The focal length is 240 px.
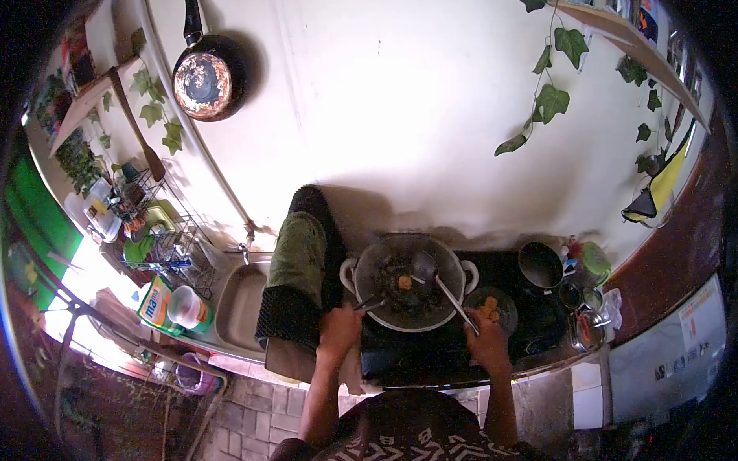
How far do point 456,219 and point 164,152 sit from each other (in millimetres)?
945

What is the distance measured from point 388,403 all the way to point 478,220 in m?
0.648

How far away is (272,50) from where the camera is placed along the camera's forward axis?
341 millimetres

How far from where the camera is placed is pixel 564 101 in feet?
0.884

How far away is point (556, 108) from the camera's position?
0.286 m

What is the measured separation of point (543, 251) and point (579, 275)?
0.719 feet

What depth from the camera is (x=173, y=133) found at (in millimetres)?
462

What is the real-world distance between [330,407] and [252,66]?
69.9 centimetres

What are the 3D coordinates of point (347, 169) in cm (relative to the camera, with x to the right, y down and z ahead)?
(-5.6, -15.6, 60.6)

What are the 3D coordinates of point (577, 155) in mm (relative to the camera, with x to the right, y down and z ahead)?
(673, -252, 538)

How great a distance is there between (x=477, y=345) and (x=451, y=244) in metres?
0.395

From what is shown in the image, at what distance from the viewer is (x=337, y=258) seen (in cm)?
66.6

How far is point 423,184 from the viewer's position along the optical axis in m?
0.645

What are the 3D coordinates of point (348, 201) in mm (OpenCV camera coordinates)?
(-57, -81, 672)

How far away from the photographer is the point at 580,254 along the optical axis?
0.685 metres

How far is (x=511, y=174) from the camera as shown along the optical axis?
0.598 m

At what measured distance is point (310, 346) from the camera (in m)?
0.413

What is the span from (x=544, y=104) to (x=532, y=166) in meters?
0.326
